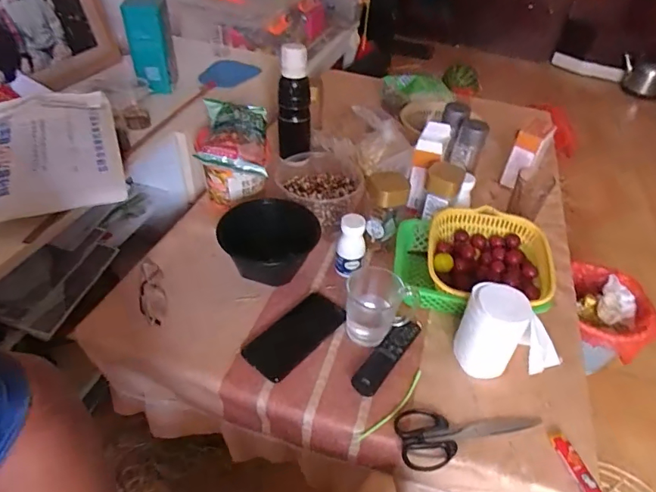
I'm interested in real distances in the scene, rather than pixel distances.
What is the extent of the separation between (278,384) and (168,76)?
0.73 meters

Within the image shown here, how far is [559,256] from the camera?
84.8cm

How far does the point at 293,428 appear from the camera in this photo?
0.61 m

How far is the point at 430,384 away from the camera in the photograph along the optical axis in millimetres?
633

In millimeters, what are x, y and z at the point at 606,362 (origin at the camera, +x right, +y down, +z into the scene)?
(715, 298, 1109)

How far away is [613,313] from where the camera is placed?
103.8 cm

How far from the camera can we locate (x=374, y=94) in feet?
4.53

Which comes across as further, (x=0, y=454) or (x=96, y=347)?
(x=96, y=347)

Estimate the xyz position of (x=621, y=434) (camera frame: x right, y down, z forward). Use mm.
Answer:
(685, 438, 1006)

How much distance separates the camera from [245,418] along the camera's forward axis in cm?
63.4

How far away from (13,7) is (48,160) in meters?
0.41

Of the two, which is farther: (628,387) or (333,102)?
(333,102)

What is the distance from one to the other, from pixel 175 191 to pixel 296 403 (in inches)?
25.03

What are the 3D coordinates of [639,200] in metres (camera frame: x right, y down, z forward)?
(1.213, -0.175, 1.674)

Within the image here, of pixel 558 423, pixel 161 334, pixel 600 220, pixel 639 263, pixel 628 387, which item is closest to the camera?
pixel 558 423

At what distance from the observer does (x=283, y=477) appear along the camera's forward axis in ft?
2.94

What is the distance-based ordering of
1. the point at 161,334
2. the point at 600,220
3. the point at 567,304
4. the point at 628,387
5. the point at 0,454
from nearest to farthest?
the point at 0,454 → the point at 161,334 → the point at 567,304 → the point at 628,387 → the point at 600,220

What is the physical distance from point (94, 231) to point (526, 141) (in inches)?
34.39

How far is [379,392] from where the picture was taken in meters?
0.61

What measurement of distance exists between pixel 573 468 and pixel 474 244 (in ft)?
1.20

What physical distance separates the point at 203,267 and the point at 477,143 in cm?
55.6

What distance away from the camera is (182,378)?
616 mm

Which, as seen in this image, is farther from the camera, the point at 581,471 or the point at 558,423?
the point at 558,423
